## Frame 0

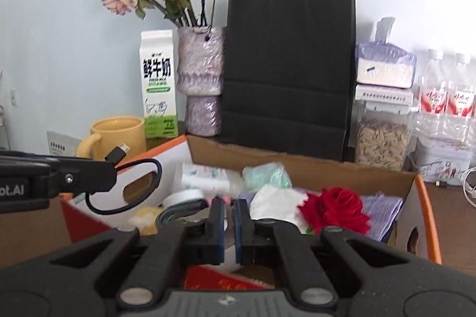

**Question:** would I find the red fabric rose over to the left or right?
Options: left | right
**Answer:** right

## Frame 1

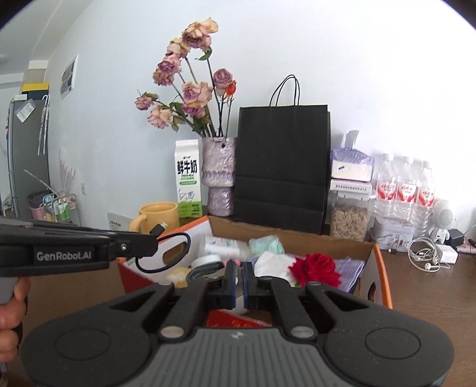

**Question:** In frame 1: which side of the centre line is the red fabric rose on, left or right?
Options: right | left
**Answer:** right

